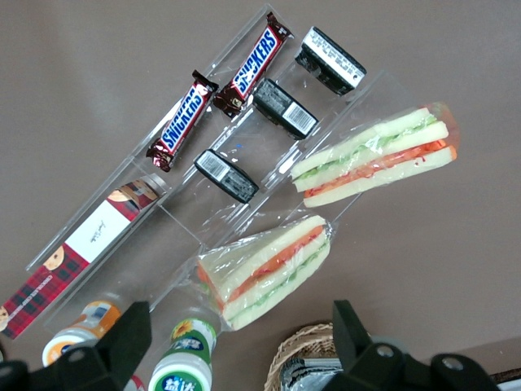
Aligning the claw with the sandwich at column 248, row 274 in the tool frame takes 0.3 cm left and 2.4 cm down.
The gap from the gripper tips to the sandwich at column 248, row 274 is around 10.1 cm.
